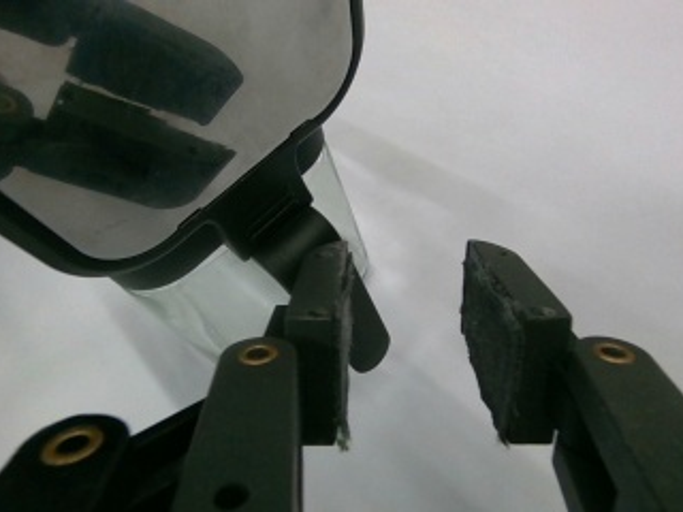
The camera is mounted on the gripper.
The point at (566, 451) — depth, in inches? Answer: roughly 3 inches
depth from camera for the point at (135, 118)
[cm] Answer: roughly 7 centimetres
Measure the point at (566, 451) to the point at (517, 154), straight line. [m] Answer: roughly 0.16 metres
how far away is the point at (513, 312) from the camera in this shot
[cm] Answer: roughly 7 centimetres
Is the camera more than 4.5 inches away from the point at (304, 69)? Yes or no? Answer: no
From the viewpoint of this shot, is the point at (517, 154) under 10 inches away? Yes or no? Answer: yes
